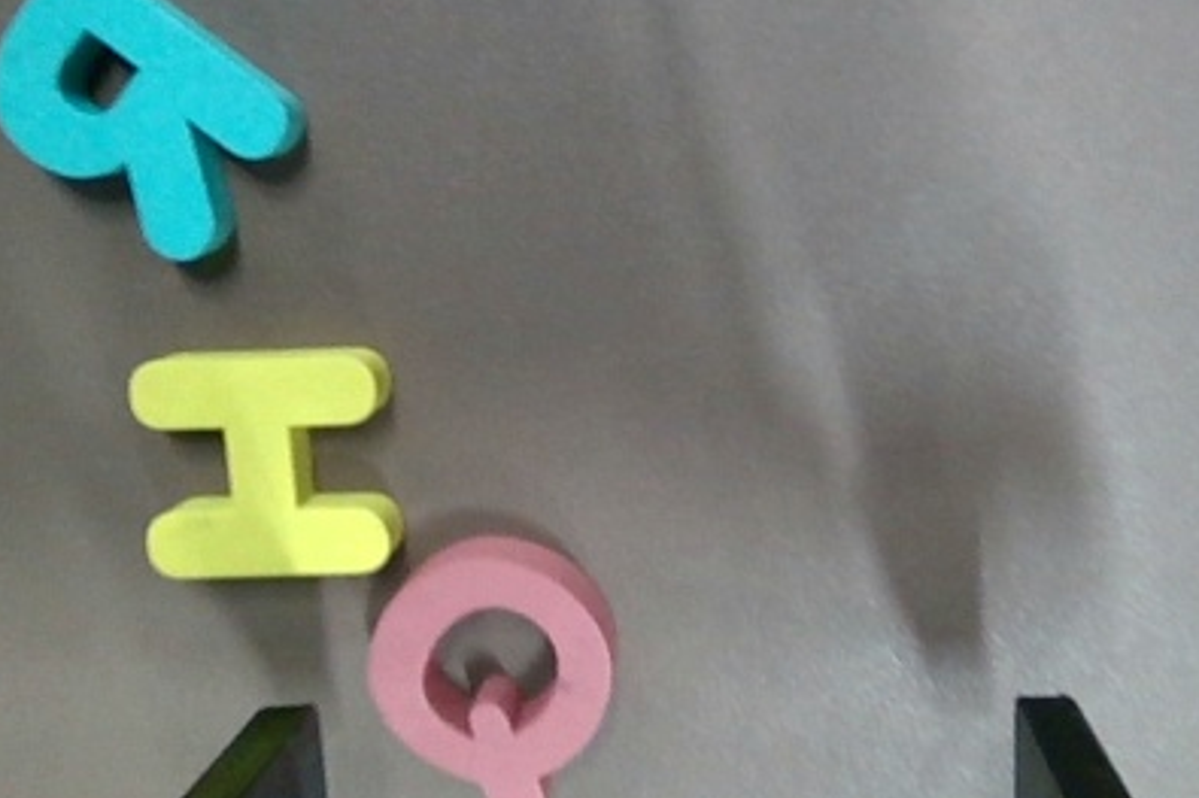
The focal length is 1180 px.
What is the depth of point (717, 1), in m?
0.15
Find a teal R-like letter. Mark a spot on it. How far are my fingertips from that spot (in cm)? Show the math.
Where the fingertips would meet: at (673, 717), depth ≈ 16.4 cm
Teal R-like letter: at (192, 104), depth ≈ 14.4 cm
Ahead = object depth − fingertip depth = 14.4 − 16.4 = -2.0 cm
Right of the fingertips ≈ -5.8 cm
Down from the fingertips ≈ -8.3 cm
Distance = √(ahead² + right² + down²) = √((-2.0)² + (-5.8)² + (-8.3)²) = 10.3 cm
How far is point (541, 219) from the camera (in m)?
0.16
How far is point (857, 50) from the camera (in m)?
0.15
